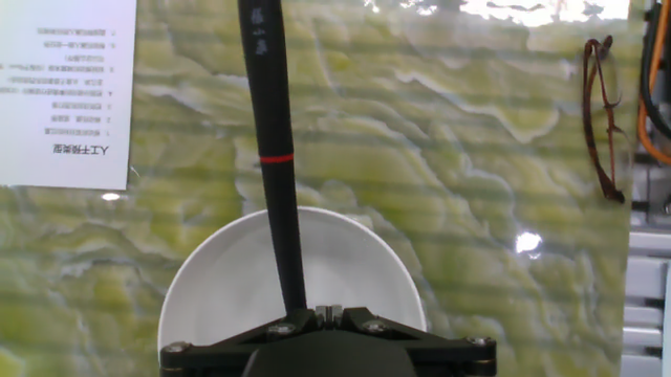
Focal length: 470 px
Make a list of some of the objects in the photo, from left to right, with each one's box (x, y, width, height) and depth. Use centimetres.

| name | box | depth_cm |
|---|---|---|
| white printed paper | [0, 0, 136, 190] | 42.0 |
| white bowl | [158, 207, 269, 143] | 37.6 |
| brown eyeglasses | [582, 36, 43, 167] | 38.5 |

